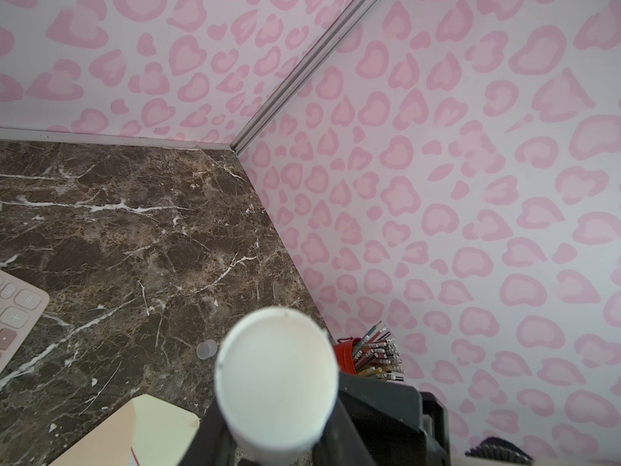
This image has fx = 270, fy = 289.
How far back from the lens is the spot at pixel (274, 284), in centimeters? Approximately 64.6 centimeters.
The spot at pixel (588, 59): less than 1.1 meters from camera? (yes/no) Yes
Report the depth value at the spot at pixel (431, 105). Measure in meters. 0.609 meters or so.
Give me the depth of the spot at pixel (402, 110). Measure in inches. Roughly 24.8 inches.
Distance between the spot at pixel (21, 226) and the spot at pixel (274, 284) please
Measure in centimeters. Looks like 46.7 centimeters.
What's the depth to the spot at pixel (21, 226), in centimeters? About 30.4 centimeters.
